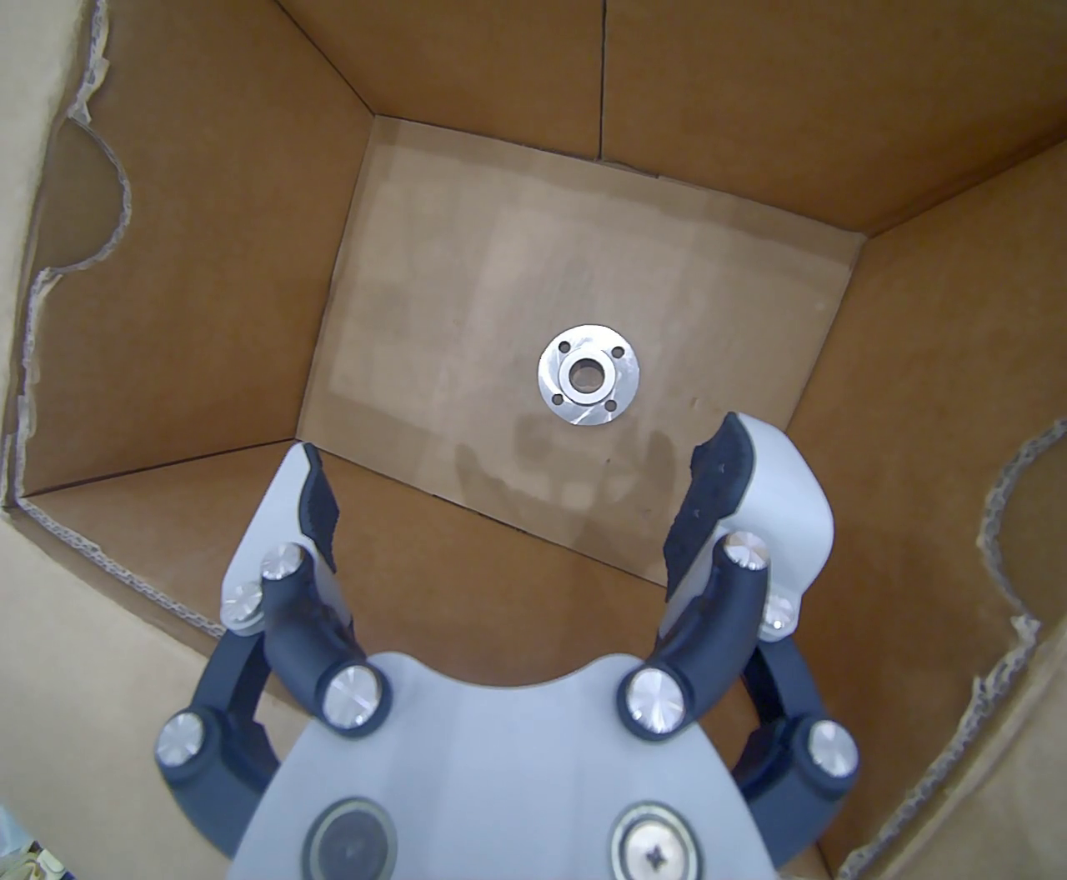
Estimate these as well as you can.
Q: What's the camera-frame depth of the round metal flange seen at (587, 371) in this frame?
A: Approximately 232 millimeters
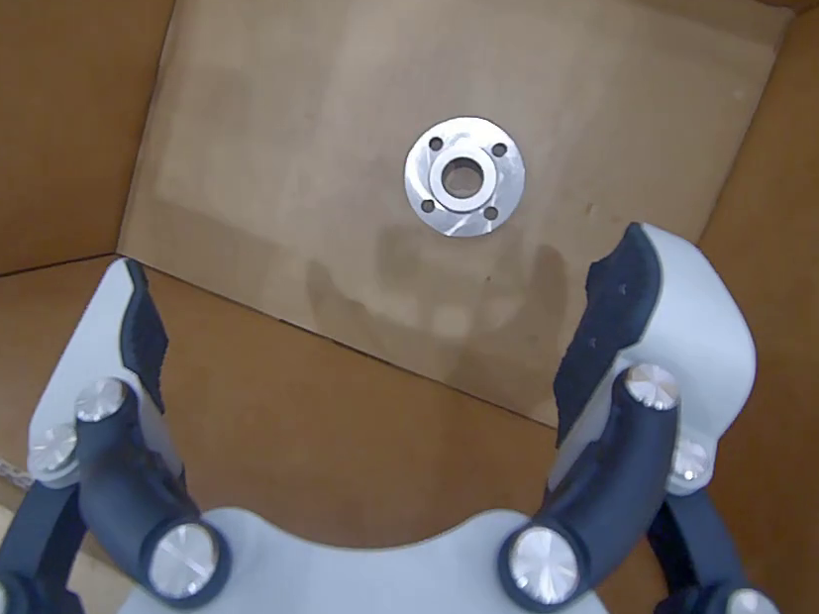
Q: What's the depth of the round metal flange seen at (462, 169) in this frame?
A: Approximately 232 millimeters
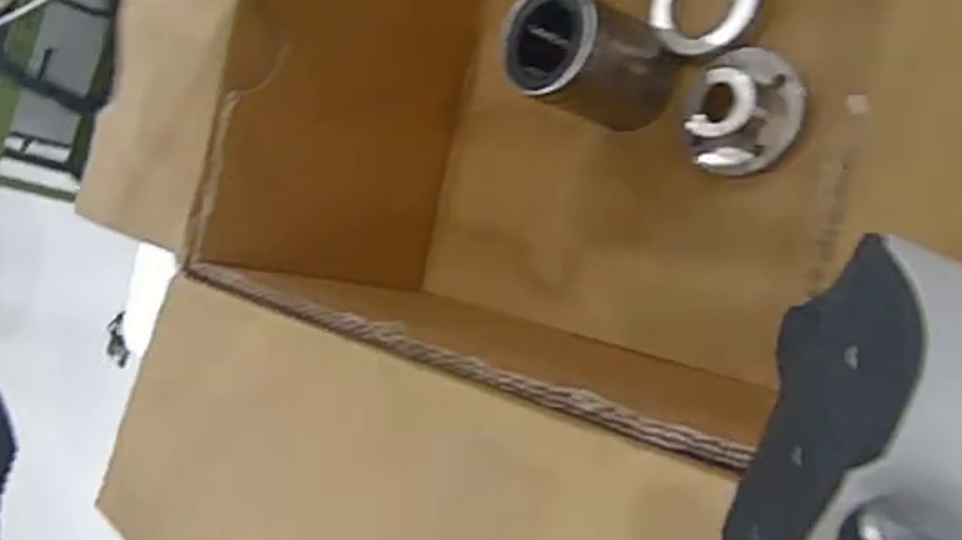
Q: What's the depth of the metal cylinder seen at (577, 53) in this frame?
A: Approximately 367 millimeters
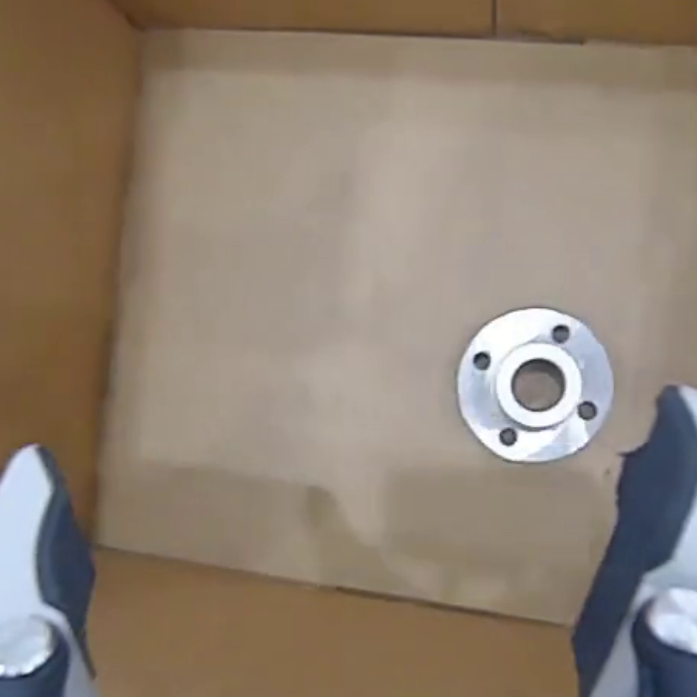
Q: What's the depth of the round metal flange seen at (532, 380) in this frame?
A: Approximately 278 millimeters
